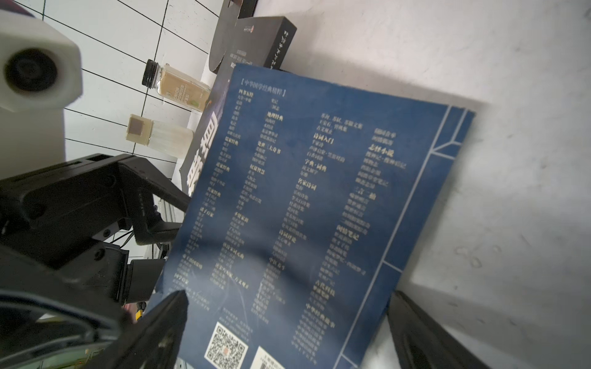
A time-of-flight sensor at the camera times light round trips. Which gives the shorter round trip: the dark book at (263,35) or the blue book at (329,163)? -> the blue book
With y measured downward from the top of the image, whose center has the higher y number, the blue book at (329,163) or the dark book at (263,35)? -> the blue book
